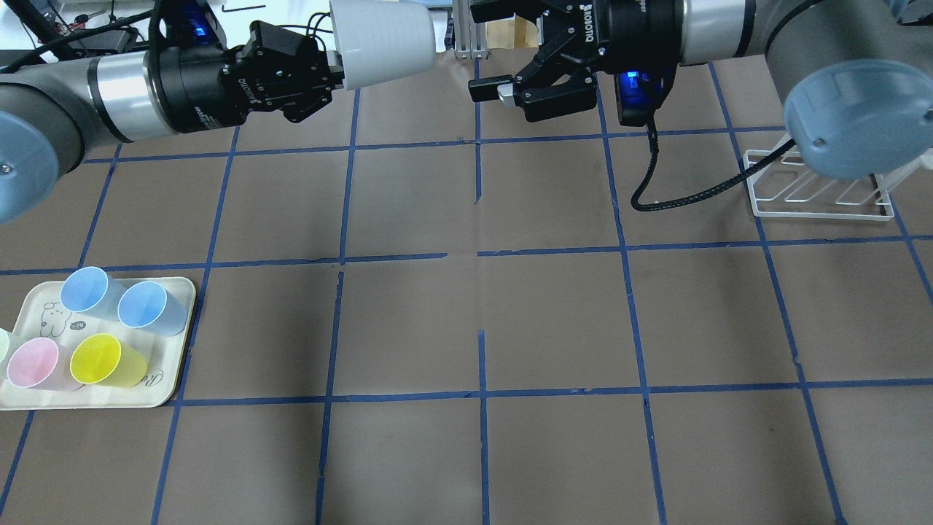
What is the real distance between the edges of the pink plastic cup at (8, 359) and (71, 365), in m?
0.100
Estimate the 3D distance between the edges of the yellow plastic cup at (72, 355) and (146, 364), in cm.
9.9
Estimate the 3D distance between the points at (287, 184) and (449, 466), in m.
0.588
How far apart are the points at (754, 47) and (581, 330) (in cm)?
50.9
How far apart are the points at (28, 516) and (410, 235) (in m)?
0.701
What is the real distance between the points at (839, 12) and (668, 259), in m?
0.561
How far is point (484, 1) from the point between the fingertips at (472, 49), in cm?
4.7
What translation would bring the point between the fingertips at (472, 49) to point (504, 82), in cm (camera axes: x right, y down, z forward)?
2.6, 4.1, -3.3
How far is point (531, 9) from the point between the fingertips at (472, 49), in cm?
6.2
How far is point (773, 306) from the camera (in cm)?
82.1
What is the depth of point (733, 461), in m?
0.727
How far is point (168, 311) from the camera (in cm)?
80.2
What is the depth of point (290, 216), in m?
0.938
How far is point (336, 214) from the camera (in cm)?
93.6
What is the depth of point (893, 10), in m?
0.364
